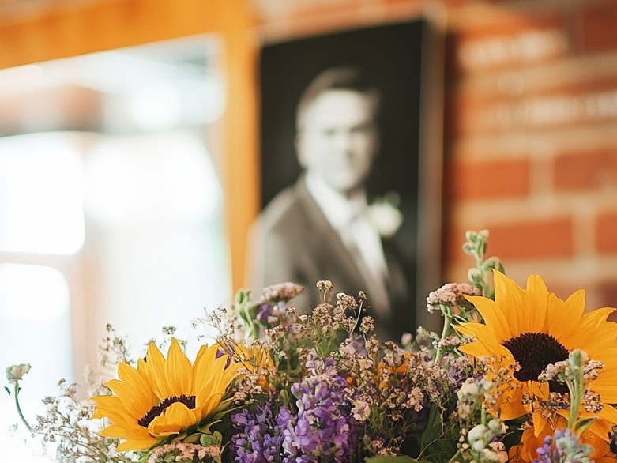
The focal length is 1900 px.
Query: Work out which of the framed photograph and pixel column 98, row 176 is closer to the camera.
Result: the framed photograph
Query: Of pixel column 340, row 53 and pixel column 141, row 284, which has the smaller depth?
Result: pixel column 340, row 53
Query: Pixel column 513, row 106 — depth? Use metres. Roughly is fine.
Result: 1.8 m
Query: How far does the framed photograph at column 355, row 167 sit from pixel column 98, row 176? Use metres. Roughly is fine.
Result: 0.6 m
